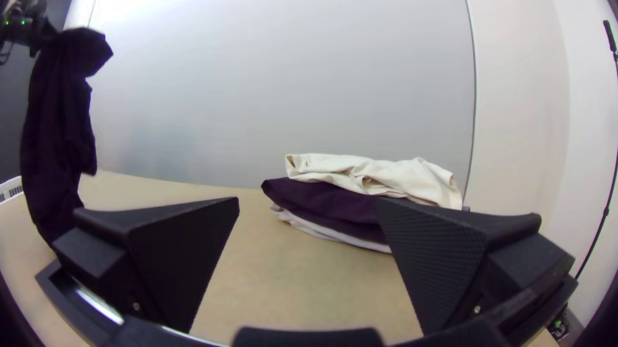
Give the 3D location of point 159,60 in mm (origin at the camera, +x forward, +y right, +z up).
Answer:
(639, -557, 326)

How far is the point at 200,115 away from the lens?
0.67 metres

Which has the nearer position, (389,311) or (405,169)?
(389,311)

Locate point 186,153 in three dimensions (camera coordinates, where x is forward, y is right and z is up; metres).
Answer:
(0.696, -0.434, -0.021)

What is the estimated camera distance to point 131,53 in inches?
24.90

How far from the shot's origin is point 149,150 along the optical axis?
69.9cm

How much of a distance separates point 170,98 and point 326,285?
75.3 centimetres

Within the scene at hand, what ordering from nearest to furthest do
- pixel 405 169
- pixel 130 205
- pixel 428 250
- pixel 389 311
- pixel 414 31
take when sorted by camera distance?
pixel 428 250 < pixel 389 311 < pixel 405 169 < pixel 130 205 < pixel 414 31

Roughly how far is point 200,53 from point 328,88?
0.45 metres

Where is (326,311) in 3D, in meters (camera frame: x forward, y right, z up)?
(0.198, 0.019, -0.184)

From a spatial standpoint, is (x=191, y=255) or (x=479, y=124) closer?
(x=191, y=255)

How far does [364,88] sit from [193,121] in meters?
0.57

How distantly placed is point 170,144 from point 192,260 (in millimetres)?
785

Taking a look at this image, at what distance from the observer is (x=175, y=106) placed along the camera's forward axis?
669 mm

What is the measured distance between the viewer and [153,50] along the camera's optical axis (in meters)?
0.63

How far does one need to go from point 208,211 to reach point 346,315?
0.700 feet

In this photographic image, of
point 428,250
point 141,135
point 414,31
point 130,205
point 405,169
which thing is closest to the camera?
point 428,250

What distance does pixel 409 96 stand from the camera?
25.29 inches

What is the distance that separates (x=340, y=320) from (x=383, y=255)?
0.471ft

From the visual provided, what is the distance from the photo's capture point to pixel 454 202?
0.928ft

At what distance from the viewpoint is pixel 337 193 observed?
344mm

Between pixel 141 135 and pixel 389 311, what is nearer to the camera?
pixel 389 311

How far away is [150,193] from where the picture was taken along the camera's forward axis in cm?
47.4
